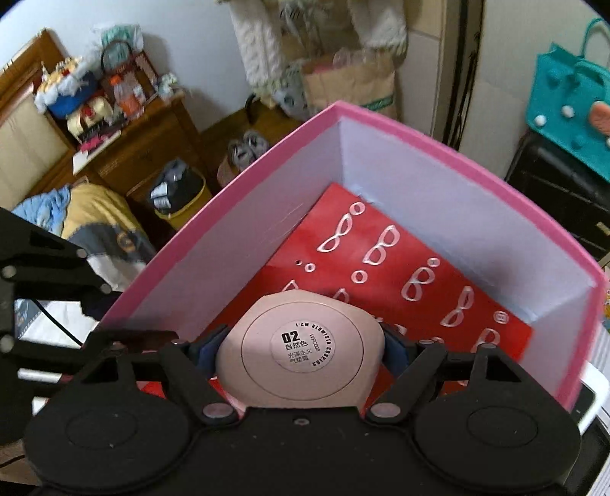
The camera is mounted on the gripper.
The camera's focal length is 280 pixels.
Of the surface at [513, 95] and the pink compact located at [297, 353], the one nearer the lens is the pink compact located at [297, 353].
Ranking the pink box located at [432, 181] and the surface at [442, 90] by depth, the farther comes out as the surface at [442, 90].
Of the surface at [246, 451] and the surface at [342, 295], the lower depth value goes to the surface at [246, 451].
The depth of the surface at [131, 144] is 78.4 cm.
